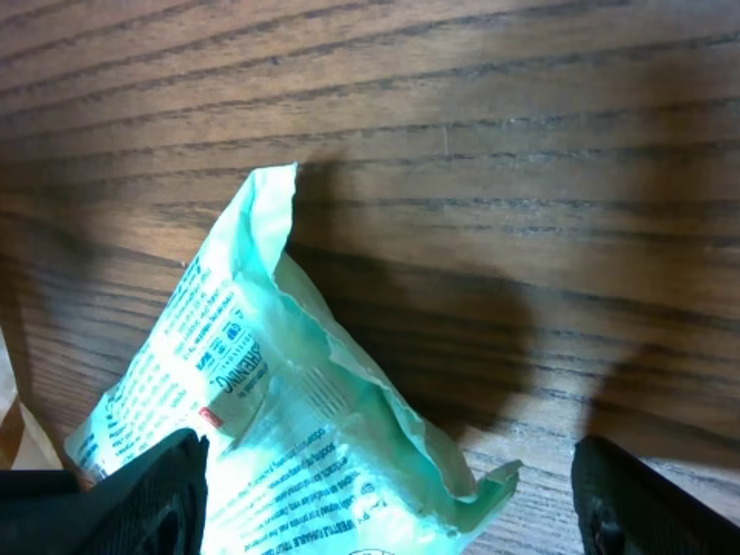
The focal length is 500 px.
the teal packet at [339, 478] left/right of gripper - Left
